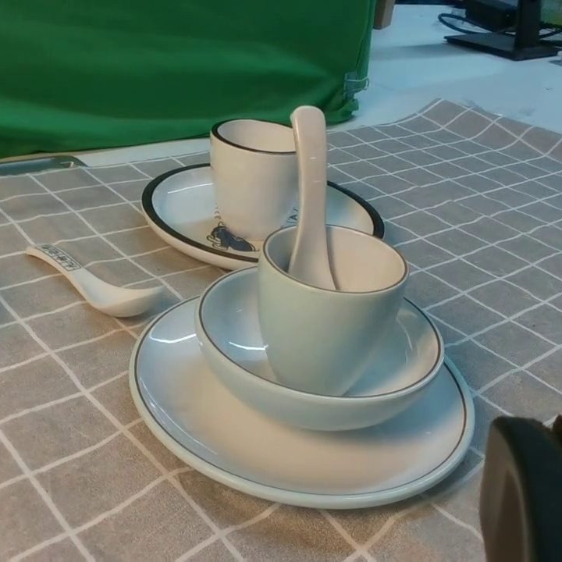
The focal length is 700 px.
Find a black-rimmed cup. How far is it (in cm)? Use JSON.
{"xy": [325, 326], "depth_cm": 32.4}
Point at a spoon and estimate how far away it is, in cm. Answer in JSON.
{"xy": [120, 301], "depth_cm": 43.1}
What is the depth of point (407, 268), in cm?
34.1
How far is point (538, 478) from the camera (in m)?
0.095
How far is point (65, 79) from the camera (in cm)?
63.0
